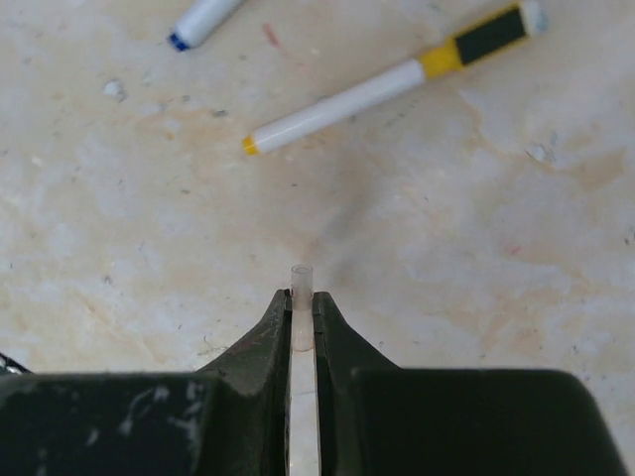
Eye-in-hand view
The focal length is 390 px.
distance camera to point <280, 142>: 0.151 m
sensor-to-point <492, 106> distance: 0.147 m
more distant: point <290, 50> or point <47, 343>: Point <47, 343>
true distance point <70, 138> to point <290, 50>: 0.100 m
